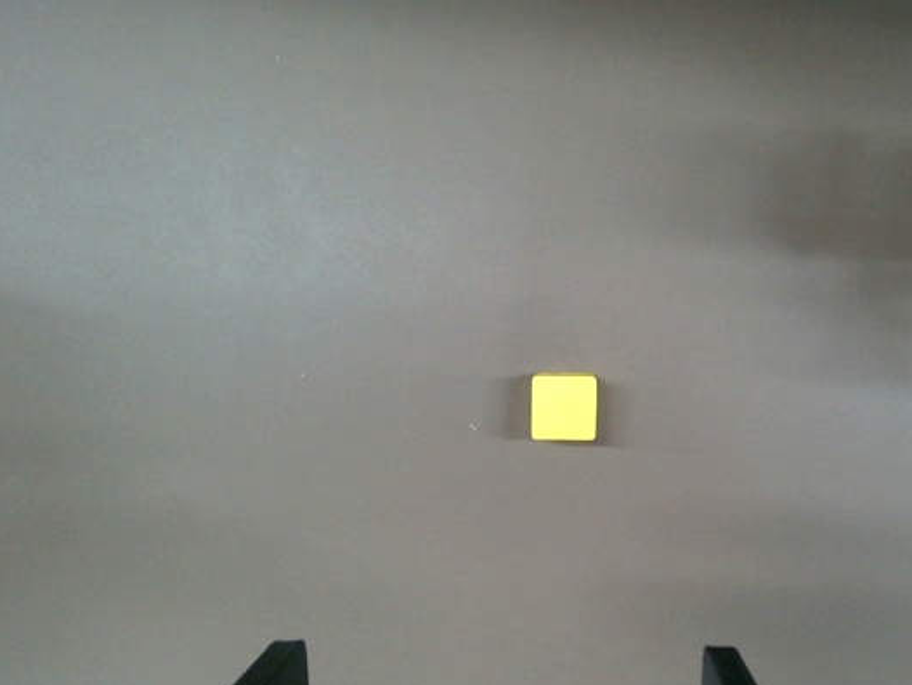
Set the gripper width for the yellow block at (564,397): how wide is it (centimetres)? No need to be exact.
5 cm.
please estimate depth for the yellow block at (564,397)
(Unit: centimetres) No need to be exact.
52 cm.
